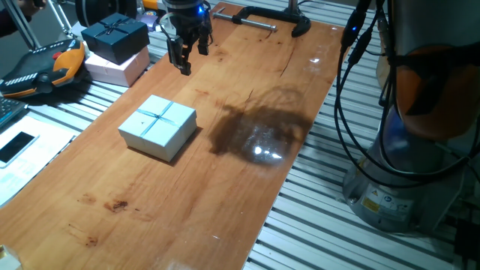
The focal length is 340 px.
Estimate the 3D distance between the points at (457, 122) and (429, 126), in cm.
3.5
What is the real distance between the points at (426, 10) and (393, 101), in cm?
13.9
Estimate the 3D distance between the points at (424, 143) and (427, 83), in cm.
9.6
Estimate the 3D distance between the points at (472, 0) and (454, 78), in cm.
9.7
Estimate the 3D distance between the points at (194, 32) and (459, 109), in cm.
53.9
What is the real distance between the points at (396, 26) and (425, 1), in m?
0.053
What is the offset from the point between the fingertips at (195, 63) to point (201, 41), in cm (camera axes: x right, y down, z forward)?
1.5, -5.3, 0.0
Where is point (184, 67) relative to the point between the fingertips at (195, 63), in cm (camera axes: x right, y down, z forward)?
-1.9, 2.0, -5.4
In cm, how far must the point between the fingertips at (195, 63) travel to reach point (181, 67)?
6.1
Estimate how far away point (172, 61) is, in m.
0.762
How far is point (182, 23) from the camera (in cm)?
71.9
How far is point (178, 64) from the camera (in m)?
0.756
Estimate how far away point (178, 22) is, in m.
0.721
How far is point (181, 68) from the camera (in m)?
0.791
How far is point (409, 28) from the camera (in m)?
0.470
